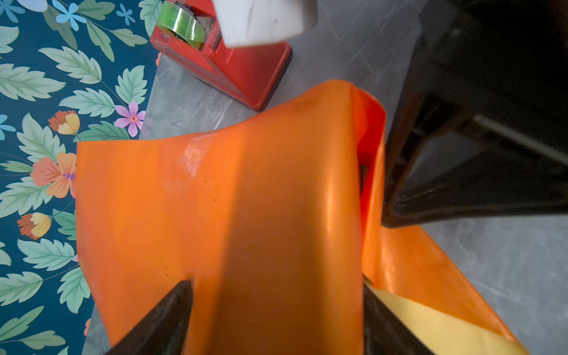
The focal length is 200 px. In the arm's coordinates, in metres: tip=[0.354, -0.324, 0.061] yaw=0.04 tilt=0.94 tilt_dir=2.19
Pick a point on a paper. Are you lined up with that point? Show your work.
Paper: at (245, 200)
Where the gripper would land if lowered straight down: (318, 278)
Gap right in the image ≈ 0.002 m
Gap up in the image ≈ 0.040 m
Image right, in the arm's axes = (cos(yaw), sin(yaw)) = (cos(0.04), sin(0.04)) = (0.999, 0.040)
Image up, in the arm's axes = (-sin(yaw), cos(yaw)) = (-0.040, 0.999)
Move = gap right × image right + gap up × image up = 0.002 × (0.999, 0.040) + 0.040 × (-0.040, 0.999) = (0.000, 0.040) m
New position = tip + move = (0.354, -0.324) + (0.000, 0.040) = (0.354, -0.284) m
Length of the move = √(0.000² + 0.040²) = 0.040 m
Lined up (within 0.02 m)? 0.040 ≥ 0.02, so no
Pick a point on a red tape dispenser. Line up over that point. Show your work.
Red tape dispenser: at (234, 70)
Where the gripper would land if lowered straight down: (318, 278)
Gap right in the image ≈ -0.039 m
Gap up in the image ≈ 0.147 m
Image right, in the arm's axes = (cos(yaw), sin(yaw)) = (cos(0.04), sin(0.04)) = (0.999, 0.040)
Image up, in the arm's axes = (-sin(yaw), cos(yaw)) = (-0.040, 0.999)
Move = gap right × image right + gap up × image up = -0.039 × (0.999, 0.040) + 0.147 × (-0.040, 0.999) = (-0.045, 0.145) m
New position = tip + move = (0.354, -0.324) + (-0.045, 0.145) = (0.309, -0.179) m
Length of the move = √((-0.045)² + 0.145²) = 0.152 m
Lined up to begin with (within 0.02 m)? 0.152 ≥ 0.02, so no
